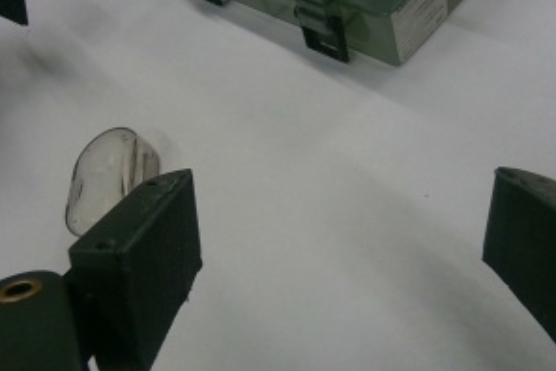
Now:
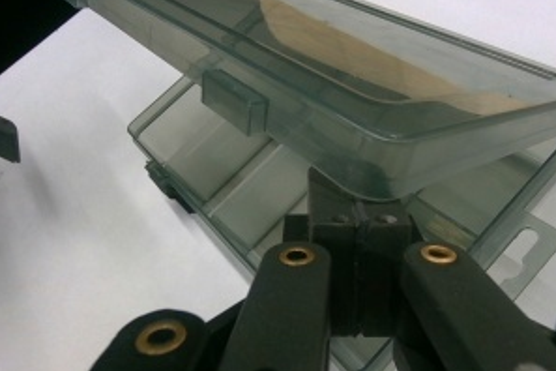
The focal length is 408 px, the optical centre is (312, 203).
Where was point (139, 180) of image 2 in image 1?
[163, 4]
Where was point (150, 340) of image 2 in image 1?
on the gripper
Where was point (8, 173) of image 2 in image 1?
[34, 34]
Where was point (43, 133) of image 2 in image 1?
[65, 0]
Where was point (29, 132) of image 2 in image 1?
[50, 3]
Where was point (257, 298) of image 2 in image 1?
on the gripper
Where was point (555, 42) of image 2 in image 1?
out of view
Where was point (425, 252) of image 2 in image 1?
on the gripper
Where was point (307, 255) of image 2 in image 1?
on the gripper
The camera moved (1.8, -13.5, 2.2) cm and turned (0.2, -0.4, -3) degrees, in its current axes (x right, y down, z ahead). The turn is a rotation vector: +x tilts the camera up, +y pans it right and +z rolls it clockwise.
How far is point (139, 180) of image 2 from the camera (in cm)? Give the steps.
Same point in image 1: (163, 4)
Lens distortion: small
Corrected for the turn = (163, 4) rotated by (-0.2, 0.4, 3) degrees = (177, -1)
Disparity in y = -1 − 180 = -181 px
Pixels from centre = -1 − 203 = -204 px
Depth = (focal length × move down − pixels from centre × move ahead) ÷ disparity = (408 × (-13.5) − (-204) × 2.2) ÷ (-181) = (-5508 − (-448.8)) ÷ (-181) = -5059.2 ÷ (-181) = 28.0 cm
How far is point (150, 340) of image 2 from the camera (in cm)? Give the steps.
Same point in image 1: it moves with the camera, so can't triangulate
Estimated depth ≈ 6.2 cm
